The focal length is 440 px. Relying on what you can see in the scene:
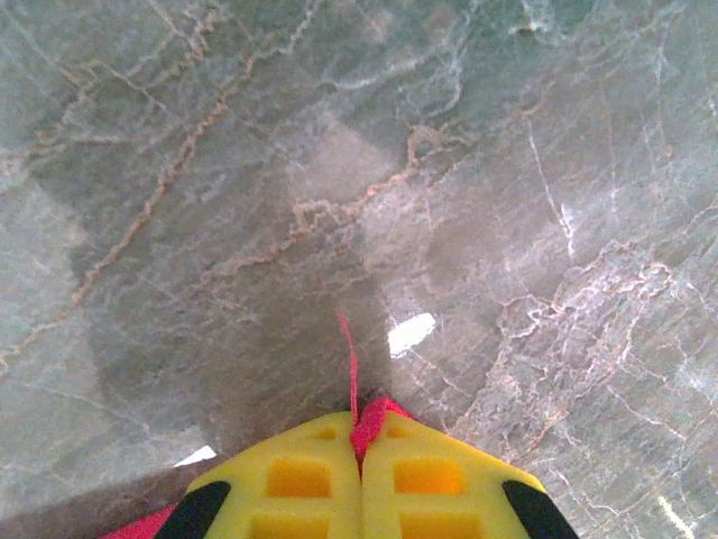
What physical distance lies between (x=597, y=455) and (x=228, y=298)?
108mm

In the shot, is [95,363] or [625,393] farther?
[625,393]

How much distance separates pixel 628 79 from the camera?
83 millimetres

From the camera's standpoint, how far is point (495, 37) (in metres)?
0.073

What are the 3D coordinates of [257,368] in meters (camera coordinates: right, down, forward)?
(-0.020, 0.019, 0.082)

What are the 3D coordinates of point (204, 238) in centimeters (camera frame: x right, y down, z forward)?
(-2.6, -0.4, 7.1)

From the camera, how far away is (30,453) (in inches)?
2.97

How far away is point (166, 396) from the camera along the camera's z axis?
0.079 meters

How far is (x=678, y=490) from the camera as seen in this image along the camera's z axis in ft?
0.449

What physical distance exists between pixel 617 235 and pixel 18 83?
110mm

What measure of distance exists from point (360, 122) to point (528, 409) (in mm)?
79

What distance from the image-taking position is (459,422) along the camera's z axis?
3.98 inches

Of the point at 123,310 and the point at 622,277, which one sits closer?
the point at 123,310

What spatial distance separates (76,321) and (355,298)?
0.047 metres

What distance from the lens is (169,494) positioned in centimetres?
8.6

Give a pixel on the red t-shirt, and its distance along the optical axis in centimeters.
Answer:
[373, 414], 8.6 centimeters

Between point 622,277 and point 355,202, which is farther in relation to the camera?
point 622,277

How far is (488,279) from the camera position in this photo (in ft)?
0.294
